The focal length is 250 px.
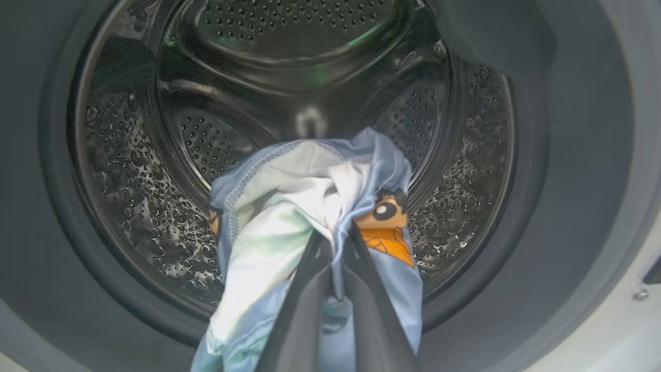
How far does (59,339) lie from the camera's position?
12.8cm

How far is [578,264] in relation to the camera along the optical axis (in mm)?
156

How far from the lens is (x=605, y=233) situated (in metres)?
0.142

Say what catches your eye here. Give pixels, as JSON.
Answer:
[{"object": "clothes", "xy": [310, 206]}, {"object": "washing machine", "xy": [594, 206]}]

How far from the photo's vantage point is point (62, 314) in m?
0.142
